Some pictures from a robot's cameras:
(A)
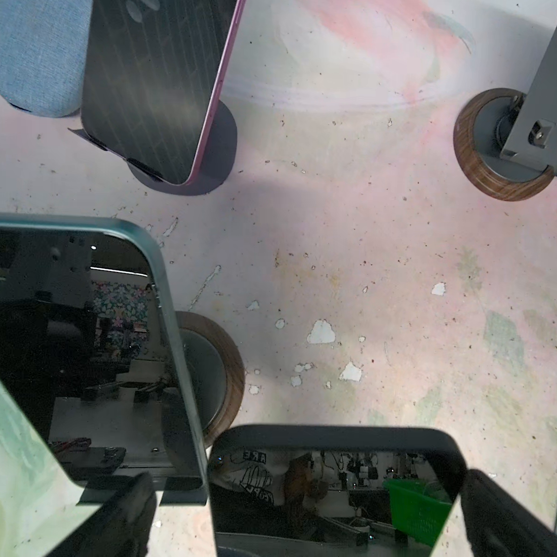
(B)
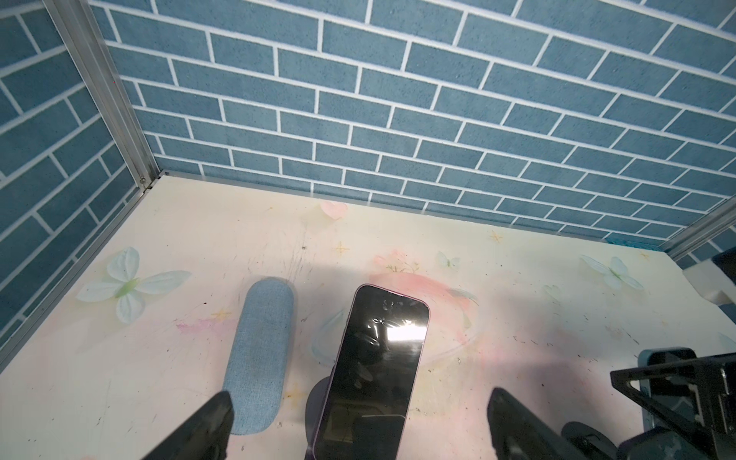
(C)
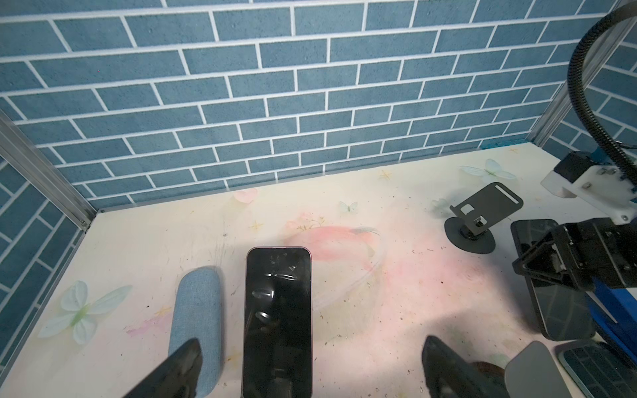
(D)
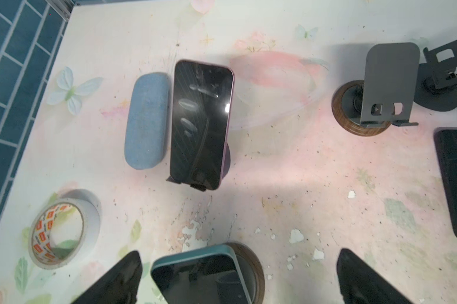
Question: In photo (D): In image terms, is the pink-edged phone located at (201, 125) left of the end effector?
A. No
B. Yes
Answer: B

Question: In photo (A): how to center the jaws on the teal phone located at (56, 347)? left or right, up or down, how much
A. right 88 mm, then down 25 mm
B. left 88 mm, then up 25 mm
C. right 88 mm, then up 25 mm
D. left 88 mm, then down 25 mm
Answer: B

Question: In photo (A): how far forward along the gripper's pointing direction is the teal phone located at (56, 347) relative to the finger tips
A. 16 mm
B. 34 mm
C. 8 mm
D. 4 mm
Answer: B

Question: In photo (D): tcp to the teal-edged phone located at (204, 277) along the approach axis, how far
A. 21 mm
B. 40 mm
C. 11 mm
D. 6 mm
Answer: B

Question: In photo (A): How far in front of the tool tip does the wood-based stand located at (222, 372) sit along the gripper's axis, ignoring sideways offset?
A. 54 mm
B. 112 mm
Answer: B

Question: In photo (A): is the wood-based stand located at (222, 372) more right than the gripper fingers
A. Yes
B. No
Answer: B

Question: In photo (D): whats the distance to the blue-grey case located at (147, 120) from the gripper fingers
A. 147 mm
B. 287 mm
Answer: B

